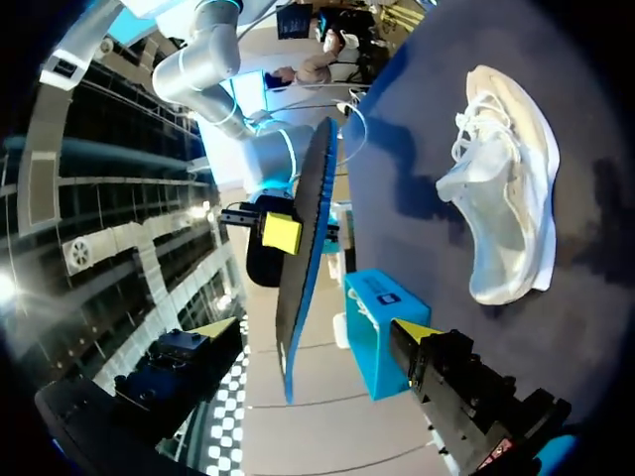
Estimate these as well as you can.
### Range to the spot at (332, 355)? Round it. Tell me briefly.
The estimated depth of the spot at (332, 355) from the camera is 220 cm.

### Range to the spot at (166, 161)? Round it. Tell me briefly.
The estimated depth of the spot at (166, 161) from the camera is 408 cm.

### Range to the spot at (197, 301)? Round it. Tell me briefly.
The estimated depth of the spot at (197, 301) from the camera is 513 cm.

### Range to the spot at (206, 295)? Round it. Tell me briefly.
The estimated depth of the spot at (206, 295) from the camera is 561 cm.

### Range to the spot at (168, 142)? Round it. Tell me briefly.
The estimated depth of the spot at (168, 142) from the camera is 403 cm.

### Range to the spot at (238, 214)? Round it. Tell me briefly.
The estimated depth of the spot at (238, 214) from the camera is 21 cm.

